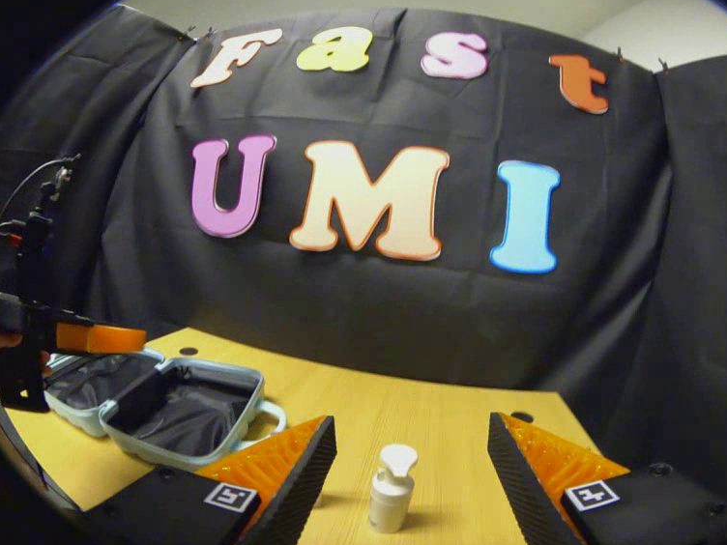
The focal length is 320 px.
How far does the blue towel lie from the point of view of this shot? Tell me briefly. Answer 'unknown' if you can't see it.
unknown

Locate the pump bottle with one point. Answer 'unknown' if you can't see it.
<390, 490>

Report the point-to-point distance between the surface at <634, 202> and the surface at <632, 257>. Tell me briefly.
The segment joining the surface at <634, 202> and the surface at <632, 257> has a length of 18.6cm.

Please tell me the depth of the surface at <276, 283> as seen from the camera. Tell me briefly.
From the viewpoint of this photo, the surface at <276, 283> is 80.1cm away.

